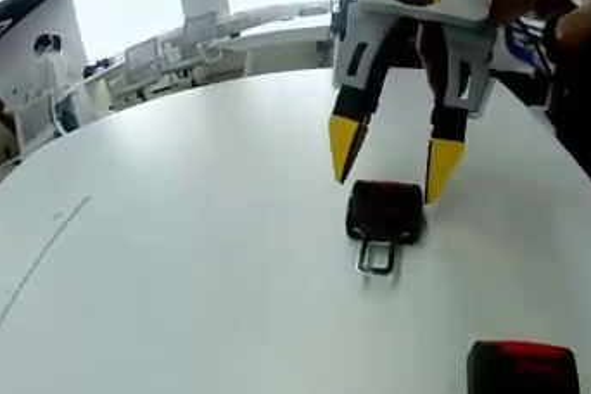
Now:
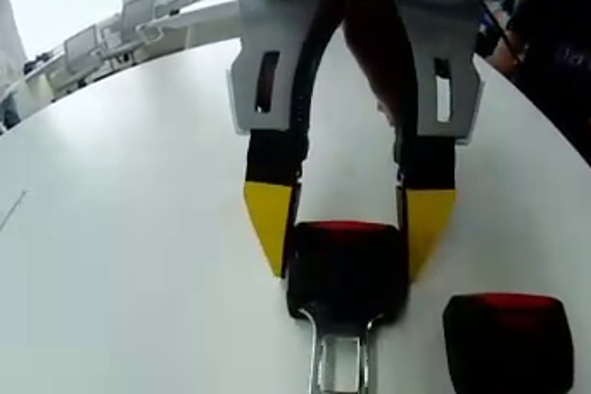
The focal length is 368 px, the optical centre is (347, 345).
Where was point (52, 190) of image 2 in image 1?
[111, 197]
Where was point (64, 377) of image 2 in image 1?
[114, 373]
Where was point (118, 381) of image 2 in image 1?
[167, 383]
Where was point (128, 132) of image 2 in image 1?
[187, 150]
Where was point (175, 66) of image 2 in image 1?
[234, 91]
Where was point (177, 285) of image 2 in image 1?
[229, 304]
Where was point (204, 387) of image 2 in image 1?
out of view
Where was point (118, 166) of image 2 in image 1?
[177, 184]
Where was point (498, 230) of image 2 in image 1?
[525, 280]
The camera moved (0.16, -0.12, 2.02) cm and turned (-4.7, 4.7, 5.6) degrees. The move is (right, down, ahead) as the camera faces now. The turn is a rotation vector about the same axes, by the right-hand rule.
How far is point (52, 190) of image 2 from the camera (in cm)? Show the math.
In image 1: (111, 197)
Lens distortion: too large to triangulate
Estimated depth ~ 24.0 cm
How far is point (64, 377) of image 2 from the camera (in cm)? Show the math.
In image 1: (114, 373)
Lens distortion: too large to triangulate
Estimated depth ~ 15.3 cm
